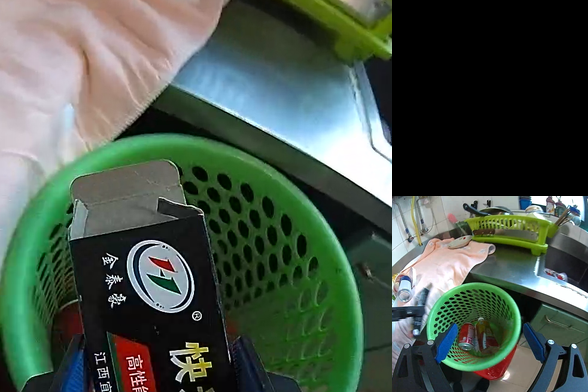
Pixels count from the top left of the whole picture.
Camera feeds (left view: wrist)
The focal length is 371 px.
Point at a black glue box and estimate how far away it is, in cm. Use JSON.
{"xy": [160, 343], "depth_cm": 11.2}
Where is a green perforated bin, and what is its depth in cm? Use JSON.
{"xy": [286, 248], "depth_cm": 33.2}
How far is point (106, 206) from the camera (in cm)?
12.8
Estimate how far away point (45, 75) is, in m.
0.21
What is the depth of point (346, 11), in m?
0.33
